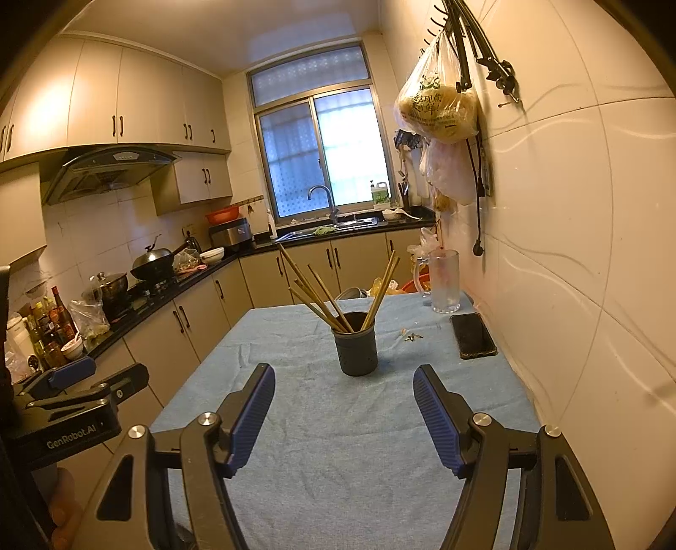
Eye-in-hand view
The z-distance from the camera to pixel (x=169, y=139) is 1.2 meters.
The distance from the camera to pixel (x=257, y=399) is 0.1 meters.
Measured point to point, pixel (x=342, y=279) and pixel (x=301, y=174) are 1.1 meters apart.
